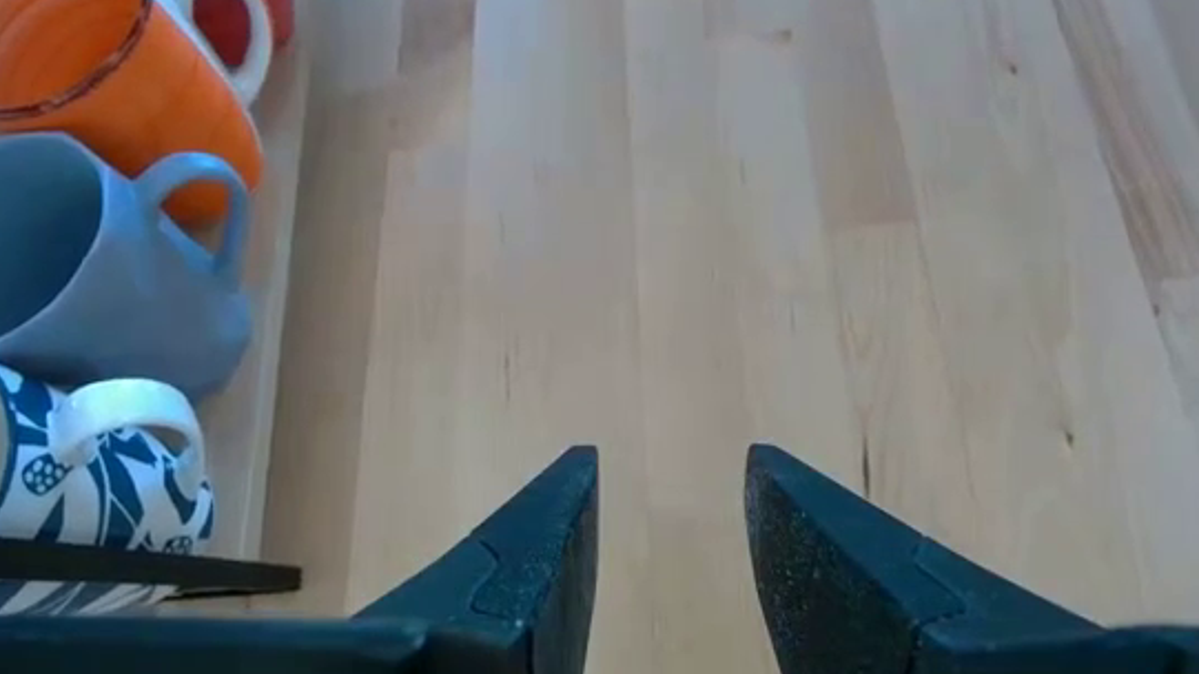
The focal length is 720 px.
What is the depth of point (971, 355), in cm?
33.0
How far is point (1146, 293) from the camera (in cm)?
33.0
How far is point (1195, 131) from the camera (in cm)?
35.5
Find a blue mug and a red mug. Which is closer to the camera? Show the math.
Blue mug: pixel (116, 320), depth ≈ 25.3 cm
Red mug: pixel (229, 32), depth ≈ 33.7 cm
Comparison: 25.3 < 33.7
Closer to the camera: blue mug
